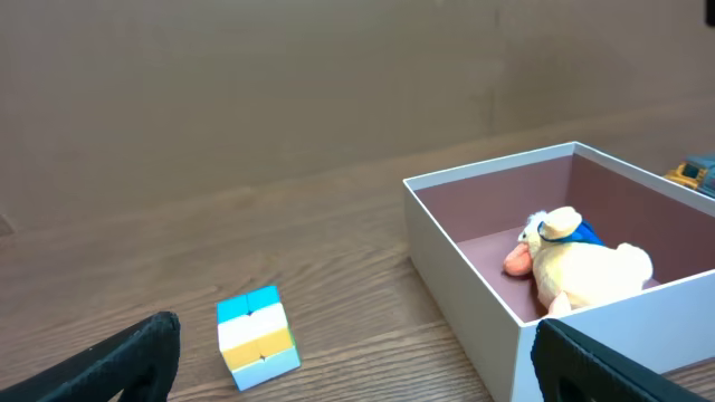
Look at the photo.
how far apart the surface at (342,207) and the surface at (516,219)
(in cm) Say it as you would aloud. Twenty-two centimetres.
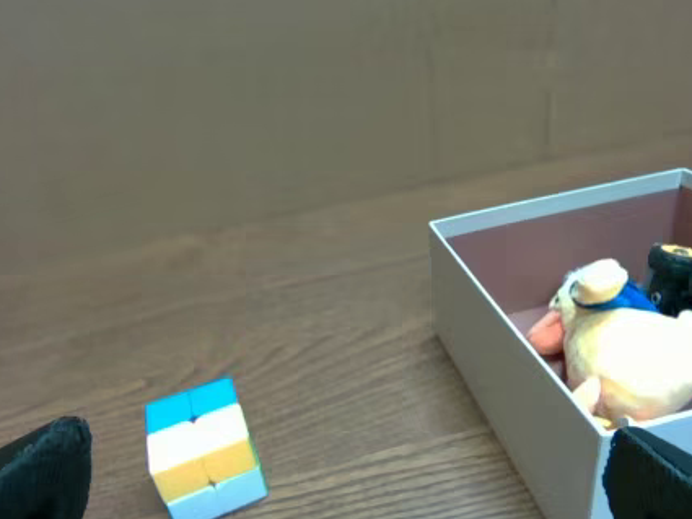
how far apart the surface at (585,222) and the surface at (25,257)
(in cm) Say it as you would aloud. Fifty-seven centimetres.
